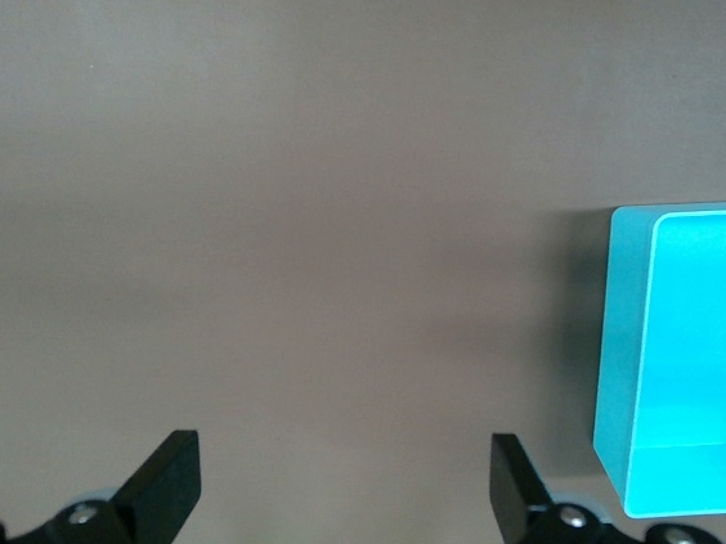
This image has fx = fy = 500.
fingertips → the box at (x=624, y=338): 42.7 cm.
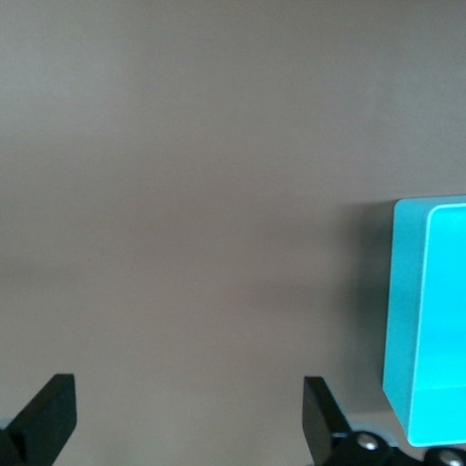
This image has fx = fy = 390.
fingertips → the blue box at (x=405, y=302): 42.0 cm.
